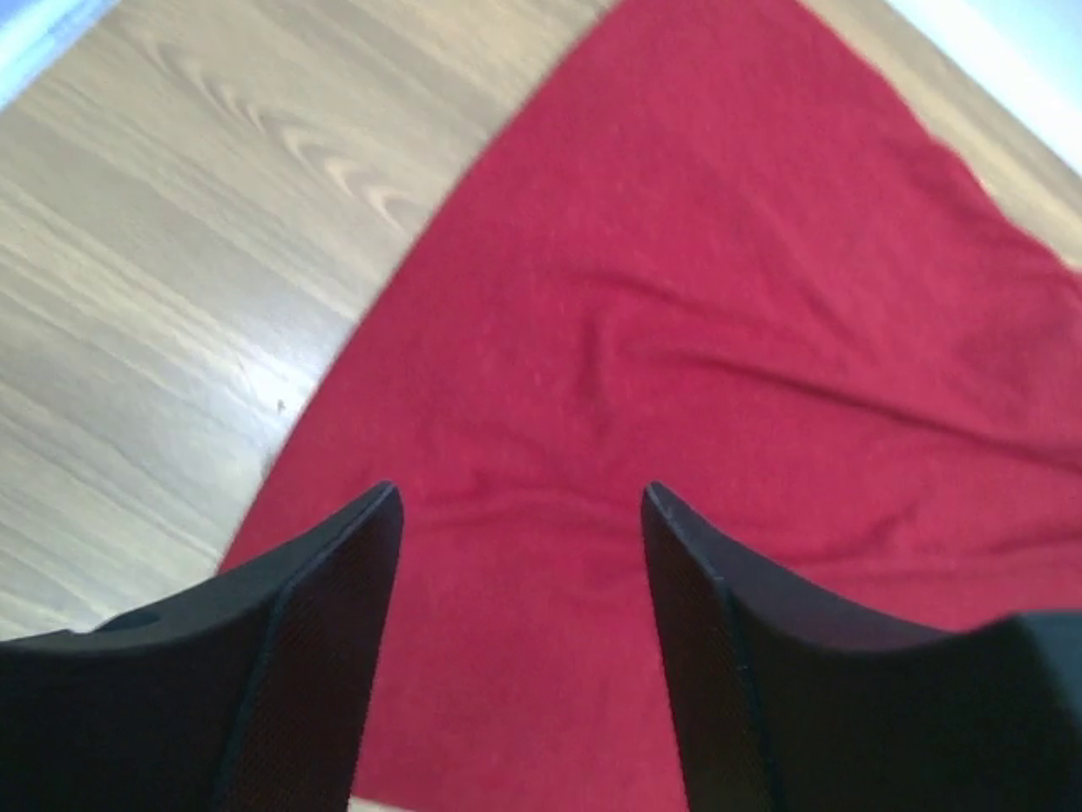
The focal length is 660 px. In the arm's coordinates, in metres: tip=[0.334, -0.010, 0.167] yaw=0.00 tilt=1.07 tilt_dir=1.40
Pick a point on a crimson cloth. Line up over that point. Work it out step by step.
Crimson cloth: at (715, 278)
Where the gripper would land: (431, 512)
Gap right in the image: about 0.146 m
Gap up in the image: about 0.122 m
Image right, in the arm's axes = (cos(yaw), sin(yaw)) = (cos(0.00), sin(0.00)) = (1.000, 0.000)
Image up, in the arm's axes = (-sin(yaw), cos(yaw)) = (0.000, 1.000)
Move = gap right * image right + gap up * image up = 0.146 * (1.000, 0.000) + 0.122 * (0.000, 1.000) = (0.146, 0.122) m
New position = tip + move = (0.334, -0.010) + (0.146, 0.122) = (0.480, 0.112) m
Length of the move = sqrt(0.146^2 + 0.122^2) = 0.190 m
Already lined up (within 0.02 m)? 0.190 >= 0.02, so no
